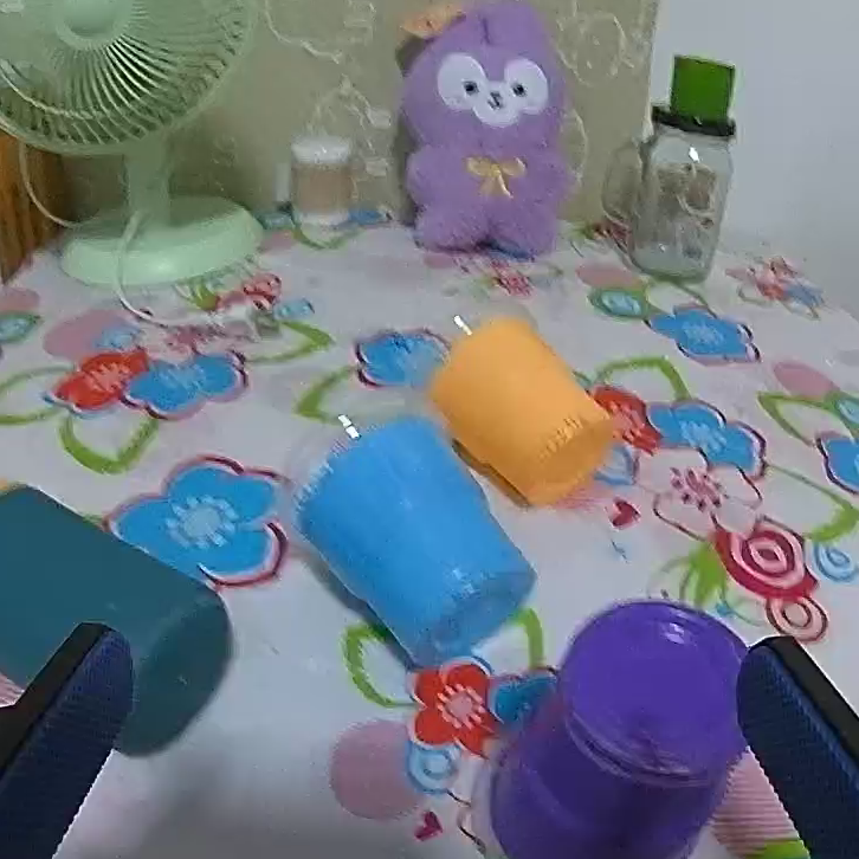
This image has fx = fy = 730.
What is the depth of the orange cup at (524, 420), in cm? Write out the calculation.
True span ≈ 9.2 cm
Opposite edges: (455, 339), (582, 489)
Apparent span = sqrt((582 - 455)^2 + (489 - 339)^2) = 197 px
Distance from the camera = focal length * true span / apparent span = 730 * 9.2 / 197 = 34.1 cm
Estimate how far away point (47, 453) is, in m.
0.345
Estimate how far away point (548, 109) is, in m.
0.565
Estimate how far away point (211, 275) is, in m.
0.538
